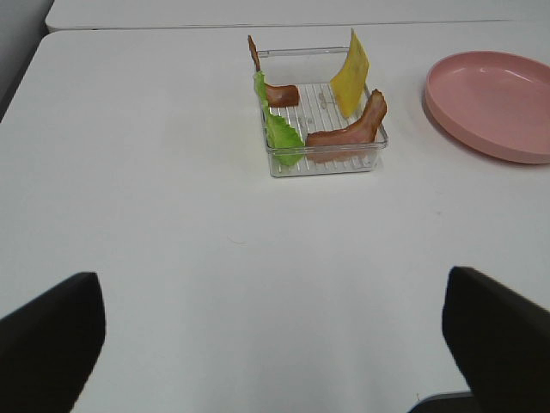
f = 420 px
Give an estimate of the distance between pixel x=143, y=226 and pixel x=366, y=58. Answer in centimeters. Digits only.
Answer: 32.2
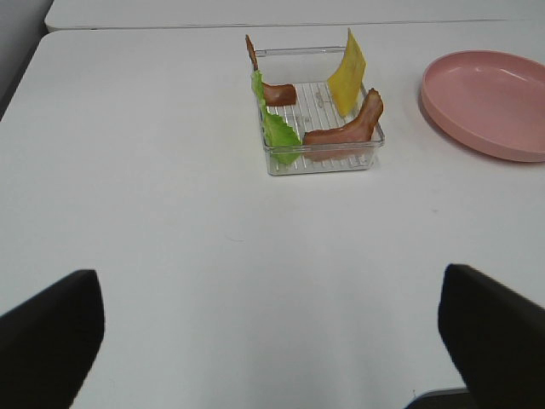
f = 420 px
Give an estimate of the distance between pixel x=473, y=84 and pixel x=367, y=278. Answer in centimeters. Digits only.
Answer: 36.7
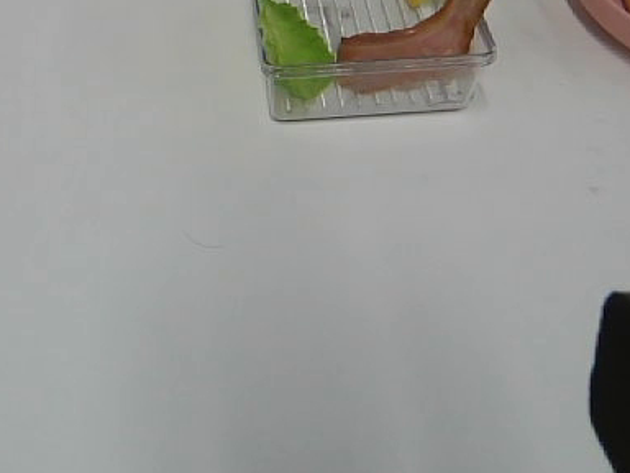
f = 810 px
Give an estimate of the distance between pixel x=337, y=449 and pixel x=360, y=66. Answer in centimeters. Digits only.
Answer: 20.8
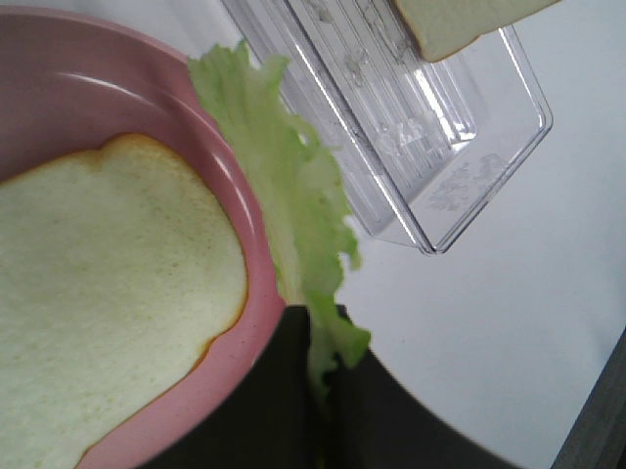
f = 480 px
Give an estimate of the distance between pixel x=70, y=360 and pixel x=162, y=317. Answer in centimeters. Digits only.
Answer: 3.7
